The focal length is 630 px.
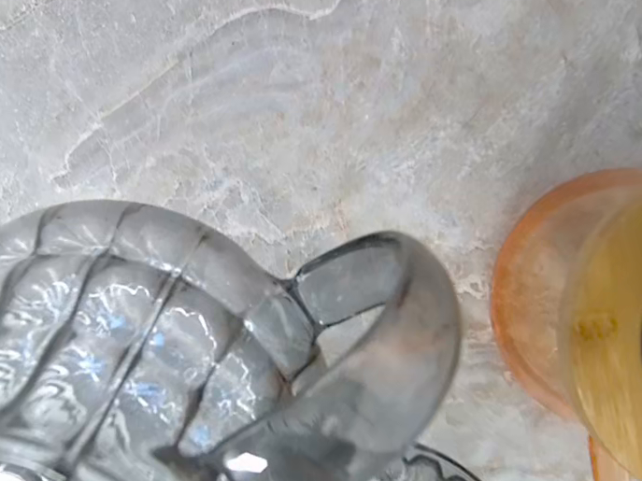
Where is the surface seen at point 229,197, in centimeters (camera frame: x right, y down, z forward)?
(-4.6, -1.9, 30.0)

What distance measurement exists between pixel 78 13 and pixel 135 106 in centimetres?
5.1

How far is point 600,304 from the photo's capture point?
0.200 metres

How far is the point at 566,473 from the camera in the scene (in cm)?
30.6

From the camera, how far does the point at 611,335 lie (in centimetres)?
20.1

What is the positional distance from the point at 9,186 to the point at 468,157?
0.728ft

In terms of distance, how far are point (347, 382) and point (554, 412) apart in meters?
0.248

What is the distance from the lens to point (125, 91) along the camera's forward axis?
29.7cm

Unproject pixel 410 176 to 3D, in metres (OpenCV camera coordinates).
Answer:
(0.039, -0.027, 0.299)

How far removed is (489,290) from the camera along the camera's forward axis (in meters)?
0.301

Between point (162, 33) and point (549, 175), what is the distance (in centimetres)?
19.0

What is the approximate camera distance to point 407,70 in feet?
0.972

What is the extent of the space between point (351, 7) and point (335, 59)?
0.076 feet

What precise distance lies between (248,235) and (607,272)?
15.8 cm

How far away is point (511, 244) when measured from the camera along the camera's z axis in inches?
11.36

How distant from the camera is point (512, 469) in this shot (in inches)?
12.05

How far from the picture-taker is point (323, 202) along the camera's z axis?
300mm

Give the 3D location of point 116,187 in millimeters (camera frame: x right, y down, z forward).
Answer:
(-102, -24, 300)
